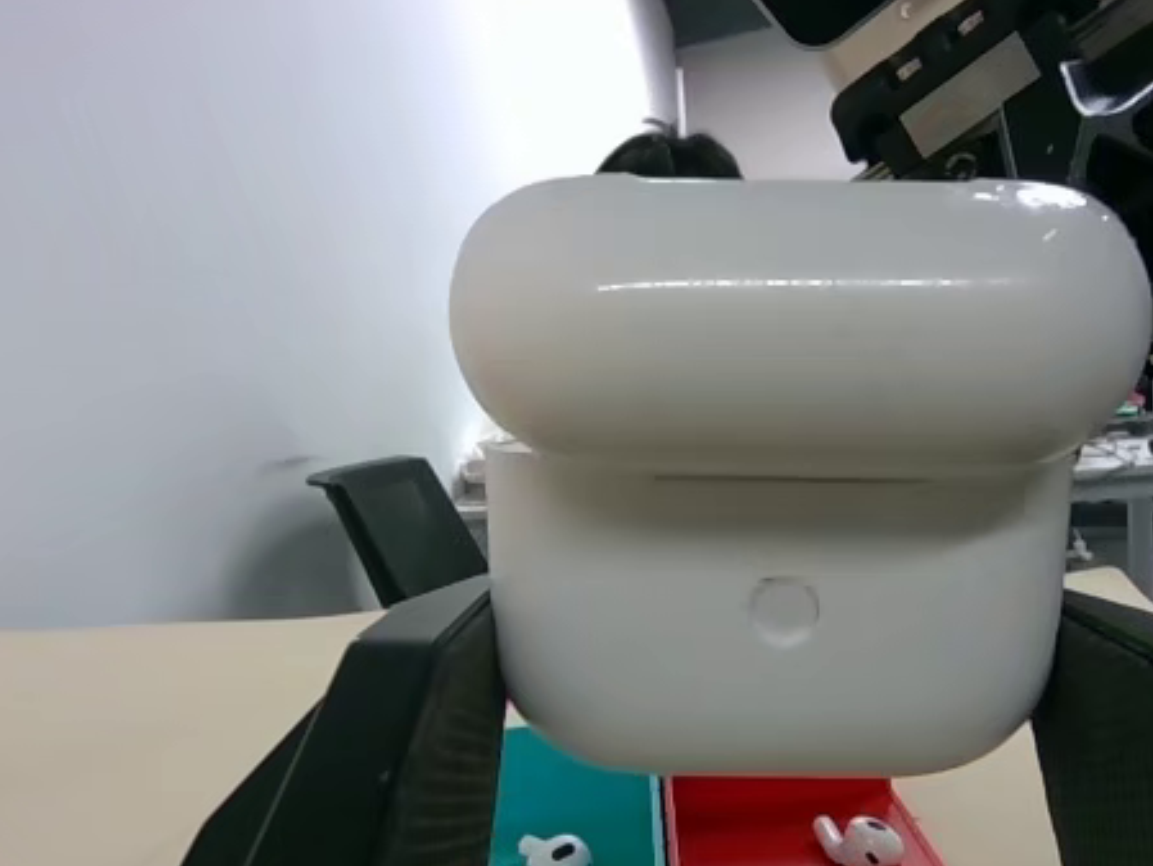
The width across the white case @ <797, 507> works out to 2.0 inches.
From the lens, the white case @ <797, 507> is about 3.3 inches away.
